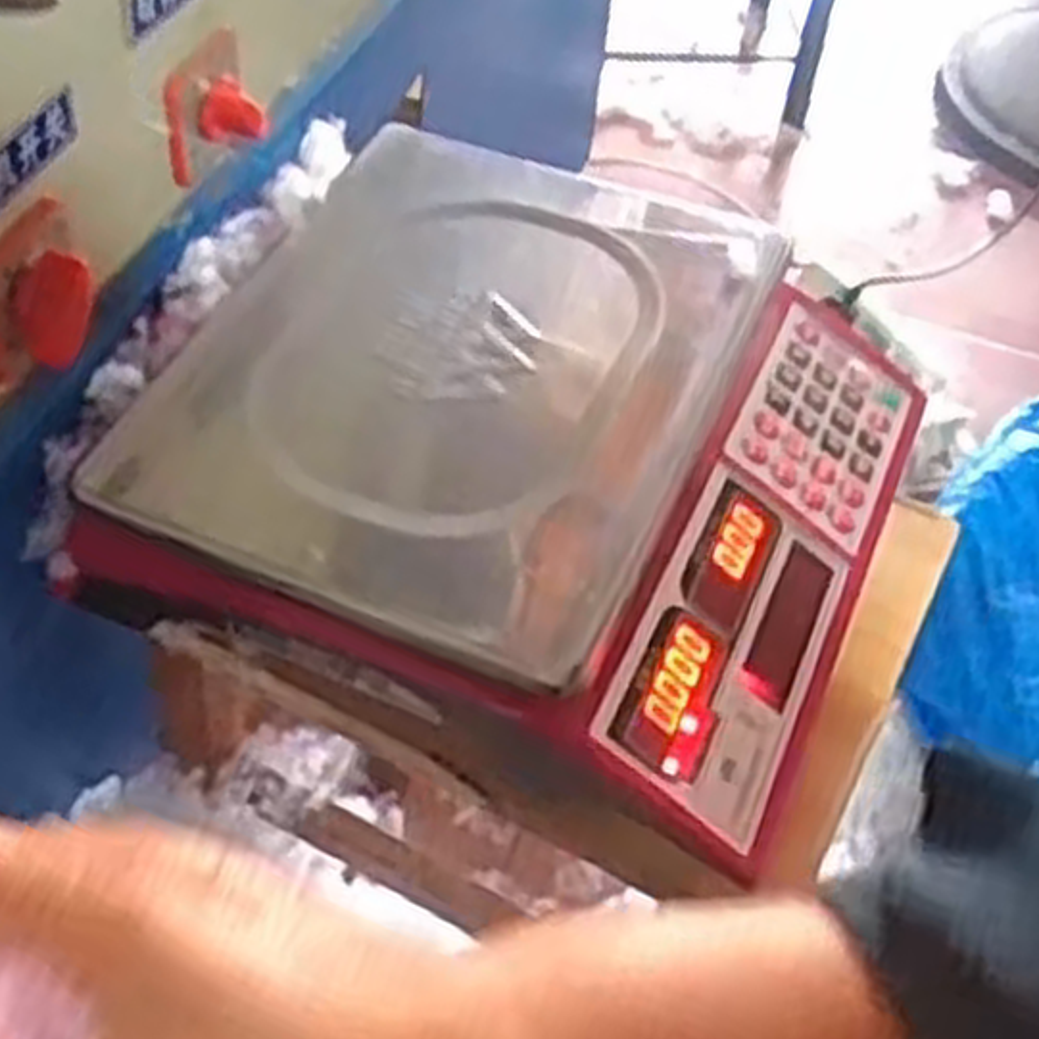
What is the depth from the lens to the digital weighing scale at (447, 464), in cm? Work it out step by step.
Edges: (194, 327), (896, 689)
Physical size parallel to the image plane ≈ 36.4 cm
Size in the image = √((896 − 194)² + (689 − 327)²) = 790 px
Focal length ≈ 1500 px
Depth = focal length × physical size ÷ size in the image = 1500 × 36.4 ÷ 790 = 69.1 cm
